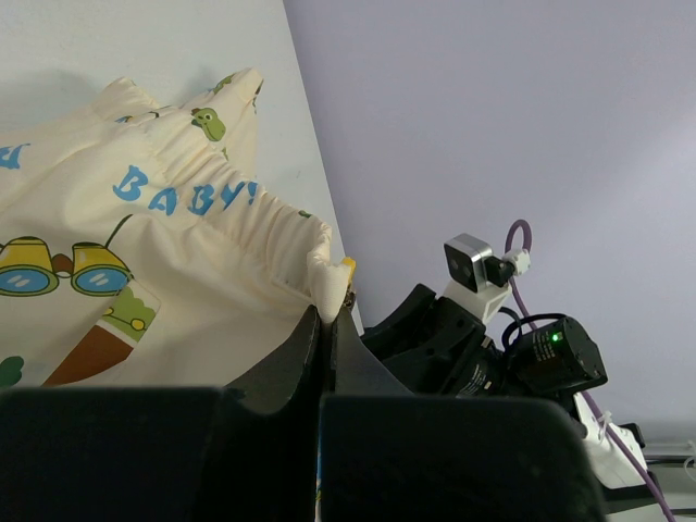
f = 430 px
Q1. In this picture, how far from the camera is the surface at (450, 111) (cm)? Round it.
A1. 69 cm

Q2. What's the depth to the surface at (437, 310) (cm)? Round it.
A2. 36 cm

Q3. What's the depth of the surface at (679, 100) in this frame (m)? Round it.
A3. 0.61 m

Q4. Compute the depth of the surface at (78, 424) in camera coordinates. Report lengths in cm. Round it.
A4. 3 cm

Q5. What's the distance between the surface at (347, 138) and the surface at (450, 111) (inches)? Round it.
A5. 7 in

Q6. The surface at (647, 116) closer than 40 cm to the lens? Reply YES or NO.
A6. NO

